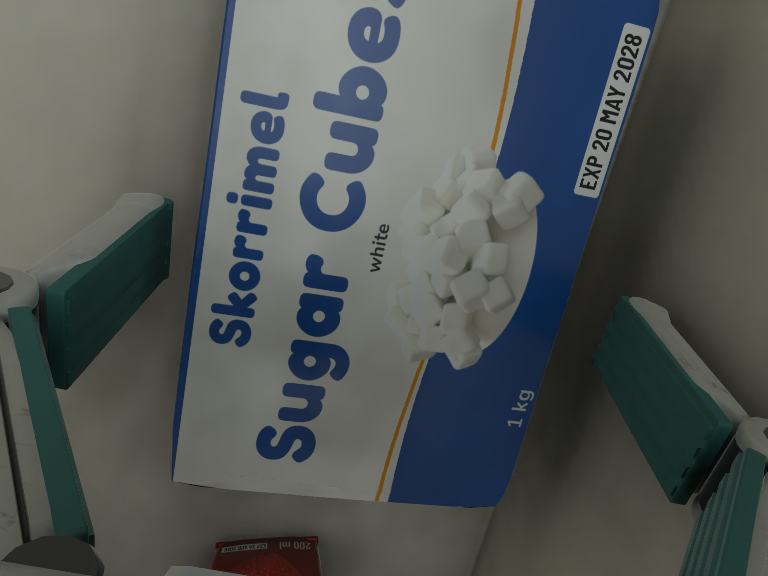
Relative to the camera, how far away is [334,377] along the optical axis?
0.583ft

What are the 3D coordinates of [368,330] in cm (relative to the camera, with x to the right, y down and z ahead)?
(-0.5, 1.2, 17.5)

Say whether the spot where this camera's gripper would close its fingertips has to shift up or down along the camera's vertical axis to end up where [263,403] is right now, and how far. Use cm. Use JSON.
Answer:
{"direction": "down", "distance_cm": 3.3}

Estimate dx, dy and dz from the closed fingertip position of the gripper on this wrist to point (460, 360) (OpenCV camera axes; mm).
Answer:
(20, 21, 10)

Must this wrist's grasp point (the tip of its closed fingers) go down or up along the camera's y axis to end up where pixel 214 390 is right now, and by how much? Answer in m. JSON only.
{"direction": "down", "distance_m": 0.028}

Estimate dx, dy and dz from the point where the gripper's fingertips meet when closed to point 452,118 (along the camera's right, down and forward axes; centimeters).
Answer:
(1.5, -4.6, -1.4)

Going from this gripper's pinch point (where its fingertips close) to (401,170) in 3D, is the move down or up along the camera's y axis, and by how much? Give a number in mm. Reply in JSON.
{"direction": "up", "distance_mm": 33}

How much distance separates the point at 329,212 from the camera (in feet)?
0.53

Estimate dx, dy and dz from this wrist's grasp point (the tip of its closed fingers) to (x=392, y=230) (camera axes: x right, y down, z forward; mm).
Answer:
(-1, -17, -6)

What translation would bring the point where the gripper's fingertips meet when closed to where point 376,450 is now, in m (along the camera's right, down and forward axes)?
(-0.005, 0.050, 0.016)

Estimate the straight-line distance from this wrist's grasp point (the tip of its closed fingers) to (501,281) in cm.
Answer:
3.2

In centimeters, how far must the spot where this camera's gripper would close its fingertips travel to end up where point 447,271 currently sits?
1.6

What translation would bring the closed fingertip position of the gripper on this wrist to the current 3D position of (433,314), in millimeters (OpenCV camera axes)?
(12, 7, 4)

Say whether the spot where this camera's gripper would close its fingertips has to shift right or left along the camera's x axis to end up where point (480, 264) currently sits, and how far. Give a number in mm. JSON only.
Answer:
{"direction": "right", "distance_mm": 25}

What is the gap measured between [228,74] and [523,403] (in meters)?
0.13

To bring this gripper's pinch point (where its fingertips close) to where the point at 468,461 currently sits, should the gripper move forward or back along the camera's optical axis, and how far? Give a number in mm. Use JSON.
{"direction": "forward", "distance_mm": 23}

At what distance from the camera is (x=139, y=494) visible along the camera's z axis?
24.0cm

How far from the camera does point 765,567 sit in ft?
0.32

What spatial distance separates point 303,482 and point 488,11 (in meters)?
0.14

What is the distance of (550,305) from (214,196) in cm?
10.2
